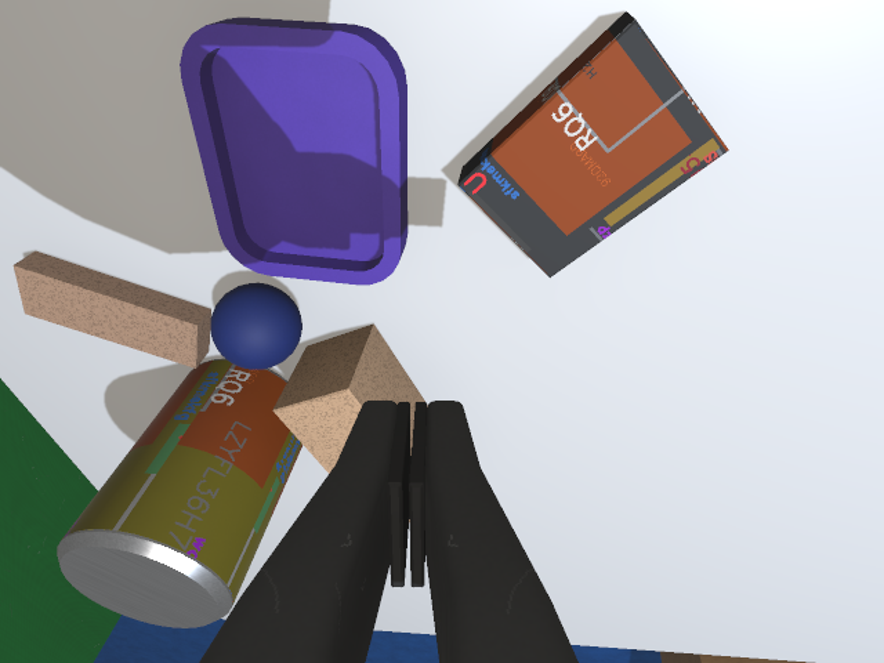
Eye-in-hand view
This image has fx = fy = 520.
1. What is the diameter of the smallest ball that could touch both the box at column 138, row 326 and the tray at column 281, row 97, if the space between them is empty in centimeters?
4.8
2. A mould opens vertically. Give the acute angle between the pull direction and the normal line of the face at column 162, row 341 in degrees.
0
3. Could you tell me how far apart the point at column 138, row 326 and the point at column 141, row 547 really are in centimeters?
10.8
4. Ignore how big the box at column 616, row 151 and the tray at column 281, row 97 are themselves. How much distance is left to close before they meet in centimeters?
2.2
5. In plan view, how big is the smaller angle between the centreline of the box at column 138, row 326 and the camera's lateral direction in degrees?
18
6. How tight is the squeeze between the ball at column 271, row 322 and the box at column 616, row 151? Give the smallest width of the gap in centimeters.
9.6
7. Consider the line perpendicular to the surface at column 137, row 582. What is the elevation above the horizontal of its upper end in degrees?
90
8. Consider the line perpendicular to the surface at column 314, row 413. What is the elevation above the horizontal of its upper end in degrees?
90
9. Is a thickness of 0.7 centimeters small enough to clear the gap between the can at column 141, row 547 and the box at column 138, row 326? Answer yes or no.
no
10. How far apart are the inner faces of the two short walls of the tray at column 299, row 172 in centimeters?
8.2
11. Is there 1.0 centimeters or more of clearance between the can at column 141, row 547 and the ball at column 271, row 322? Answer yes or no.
yes
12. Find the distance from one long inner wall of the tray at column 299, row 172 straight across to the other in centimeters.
6.3
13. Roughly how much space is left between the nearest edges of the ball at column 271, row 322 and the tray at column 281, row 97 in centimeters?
0.7
